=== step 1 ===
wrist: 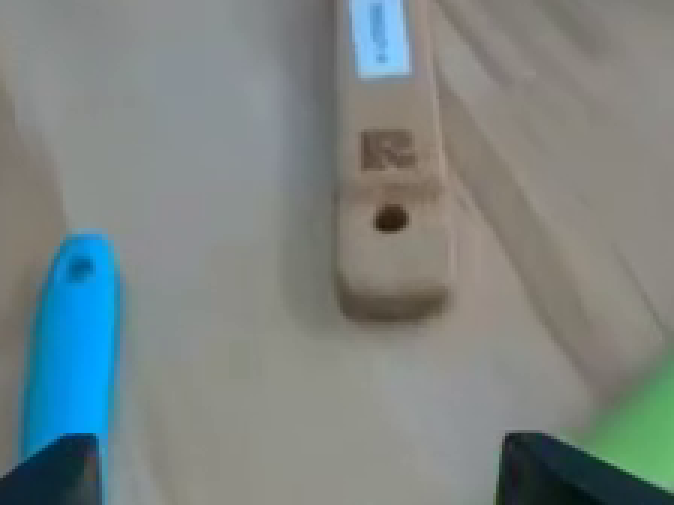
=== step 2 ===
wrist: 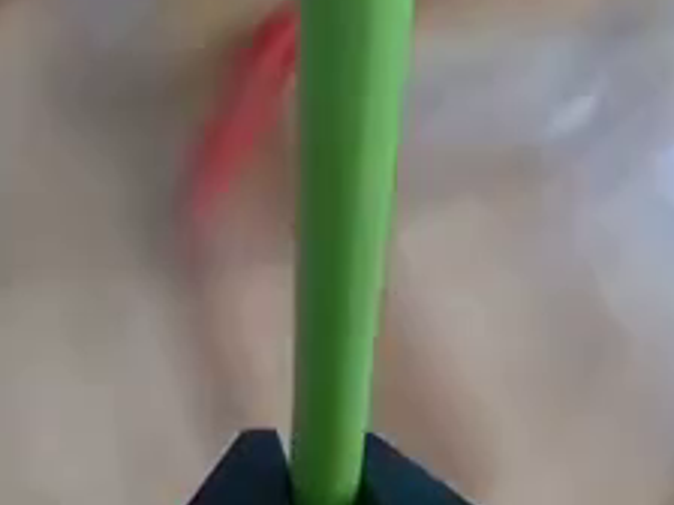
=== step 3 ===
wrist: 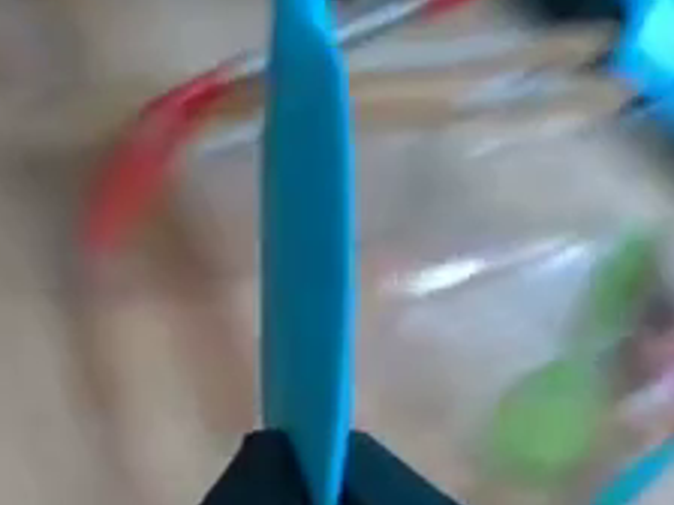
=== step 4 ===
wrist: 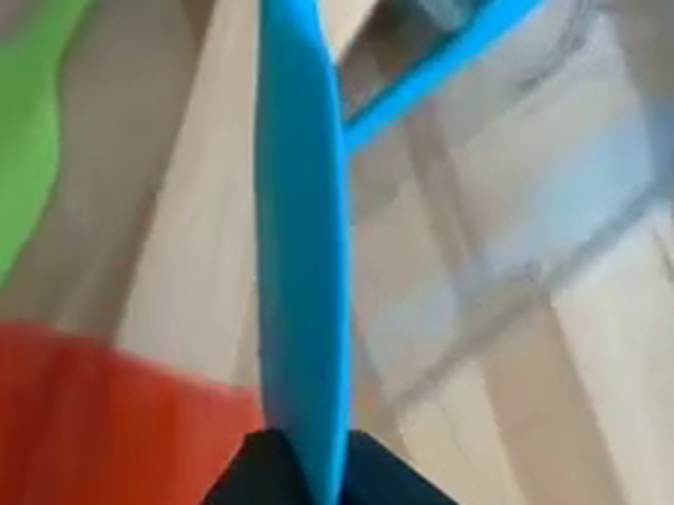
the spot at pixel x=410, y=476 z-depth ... 3.6 inches.
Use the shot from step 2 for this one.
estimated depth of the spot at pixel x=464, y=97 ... 17.0 inches.
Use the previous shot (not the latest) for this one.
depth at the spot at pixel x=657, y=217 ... 24.1 inches.
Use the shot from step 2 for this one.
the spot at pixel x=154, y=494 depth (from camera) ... 12.0 inches.
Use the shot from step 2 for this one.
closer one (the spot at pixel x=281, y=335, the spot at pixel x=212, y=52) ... The spot at pixel x=281, y=335.
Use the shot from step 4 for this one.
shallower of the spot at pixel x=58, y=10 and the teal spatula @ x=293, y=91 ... The teal spatula @ x=293, y=91.
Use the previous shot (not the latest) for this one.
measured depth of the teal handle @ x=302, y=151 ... 3.9 inches.
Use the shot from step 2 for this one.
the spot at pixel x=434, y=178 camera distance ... 15.9 inches.
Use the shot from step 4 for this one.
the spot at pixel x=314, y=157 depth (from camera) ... 3.8 inches.
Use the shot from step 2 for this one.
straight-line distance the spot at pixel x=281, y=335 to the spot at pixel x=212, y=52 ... 5.5 inches.
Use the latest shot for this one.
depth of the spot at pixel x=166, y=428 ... 5.3 inches.
